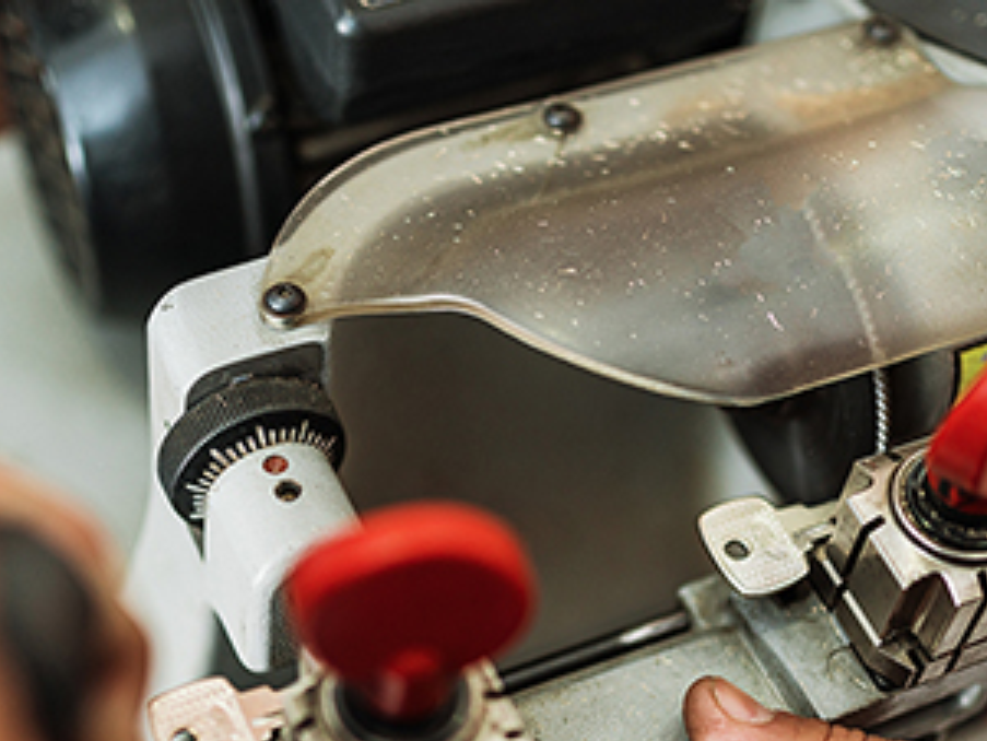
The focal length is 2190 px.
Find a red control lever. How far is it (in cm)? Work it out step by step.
Pixel: (411, 604)
Endpoints: (303, 644), (523, 559)
Size in the image = sqrt((523 - 303)^2 + (644 - 559)^2) = 236 px
Real size ≈ 3.7 cm
Distance = focal length * real size / size in the image = 2190 * 3.7 / 236 = 34.3 cm
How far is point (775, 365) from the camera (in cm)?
46.1
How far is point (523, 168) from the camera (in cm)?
47.8
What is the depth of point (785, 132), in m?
0.493
